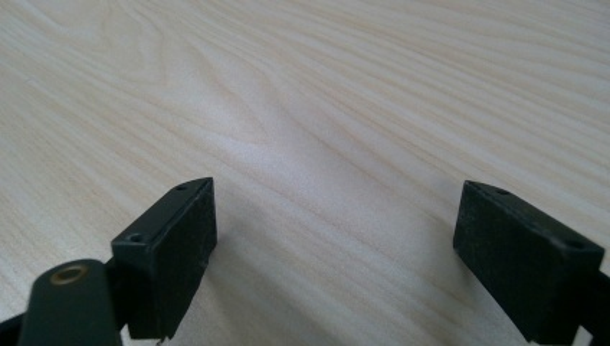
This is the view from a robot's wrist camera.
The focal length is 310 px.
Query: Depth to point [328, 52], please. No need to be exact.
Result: 150 mm
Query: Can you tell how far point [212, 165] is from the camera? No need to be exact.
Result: 120 mm
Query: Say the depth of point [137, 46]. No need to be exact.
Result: 152 mm
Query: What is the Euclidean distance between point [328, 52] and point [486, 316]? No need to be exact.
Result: 123 mm
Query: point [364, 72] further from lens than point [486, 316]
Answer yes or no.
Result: yes
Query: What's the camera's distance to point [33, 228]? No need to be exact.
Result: 108 mm
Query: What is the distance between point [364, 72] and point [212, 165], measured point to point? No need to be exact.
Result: 80 mm
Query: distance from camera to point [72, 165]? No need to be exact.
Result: 120 mm
